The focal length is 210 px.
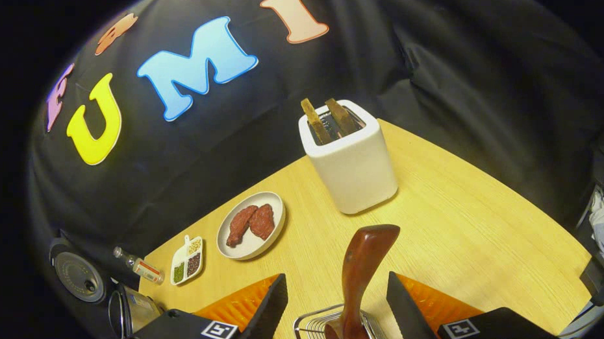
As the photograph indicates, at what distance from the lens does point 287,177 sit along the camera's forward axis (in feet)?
1.958

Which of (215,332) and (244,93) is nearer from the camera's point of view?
(215,332)

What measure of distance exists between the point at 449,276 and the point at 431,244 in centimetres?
6.5

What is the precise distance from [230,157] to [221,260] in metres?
0.410

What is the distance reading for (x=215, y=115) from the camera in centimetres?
65.5

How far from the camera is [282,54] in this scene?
63.2 cm

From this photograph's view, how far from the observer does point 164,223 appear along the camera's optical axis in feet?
2.374

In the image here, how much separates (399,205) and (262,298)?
0.302 metres

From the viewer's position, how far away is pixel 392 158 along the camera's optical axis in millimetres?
440

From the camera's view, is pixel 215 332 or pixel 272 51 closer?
pixel 215 332

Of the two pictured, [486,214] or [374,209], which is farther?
[374,209]

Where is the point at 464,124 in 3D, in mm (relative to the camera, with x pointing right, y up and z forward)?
(582, 212, 581)

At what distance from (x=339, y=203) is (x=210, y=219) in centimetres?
48.4

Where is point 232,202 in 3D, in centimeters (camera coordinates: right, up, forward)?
(-22.7, -11.5, 64.7)

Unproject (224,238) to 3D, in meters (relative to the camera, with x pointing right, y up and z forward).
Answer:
(-0.205, -0.192, 0.481)

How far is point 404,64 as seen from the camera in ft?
2.218

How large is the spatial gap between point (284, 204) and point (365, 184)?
0.237 meters

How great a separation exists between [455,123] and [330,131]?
2.017 feet

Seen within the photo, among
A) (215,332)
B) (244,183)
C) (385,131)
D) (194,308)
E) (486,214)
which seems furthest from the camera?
(244,183)

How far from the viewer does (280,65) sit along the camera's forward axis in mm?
649

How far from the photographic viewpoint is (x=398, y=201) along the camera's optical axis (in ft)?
1.105

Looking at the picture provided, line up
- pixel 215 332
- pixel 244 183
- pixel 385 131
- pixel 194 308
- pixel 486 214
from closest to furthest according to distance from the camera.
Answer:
1. pixel 215 332
2. pixel 486 214
3. pixel 194 308
4. pixel 385 131
5. pixel 244 183

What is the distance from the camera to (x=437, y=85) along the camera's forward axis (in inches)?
23.70
